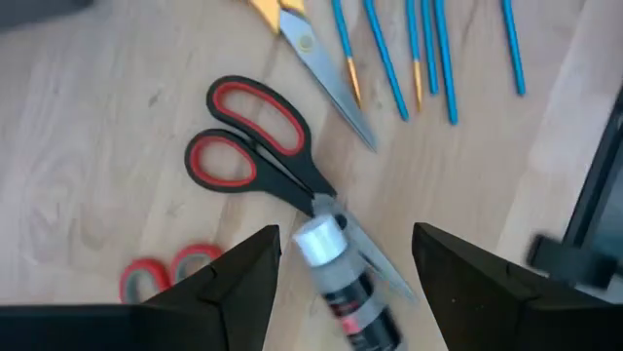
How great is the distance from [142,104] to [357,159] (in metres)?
0.144

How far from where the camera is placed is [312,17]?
20.0 centimetres

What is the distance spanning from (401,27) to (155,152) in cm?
18.0

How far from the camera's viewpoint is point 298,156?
19.9 cm

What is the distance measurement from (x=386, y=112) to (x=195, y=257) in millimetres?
160

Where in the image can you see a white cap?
(320, 240)

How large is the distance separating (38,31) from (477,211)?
1.010 ft

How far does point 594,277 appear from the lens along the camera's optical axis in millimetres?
214

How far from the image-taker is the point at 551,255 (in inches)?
8.33

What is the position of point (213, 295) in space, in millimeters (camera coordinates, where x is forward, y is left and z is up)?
(60, 19, -22)

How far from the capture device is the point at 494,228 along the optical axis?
0.712 feet

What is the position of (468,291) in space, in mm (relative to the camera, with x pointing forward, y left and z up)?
(72, -36, -26)

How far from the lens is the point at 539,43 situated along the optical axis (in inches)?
8.14

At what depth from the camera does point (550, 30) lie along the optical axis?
0.677ft

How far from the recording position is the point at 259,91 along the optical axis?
7.74 inches
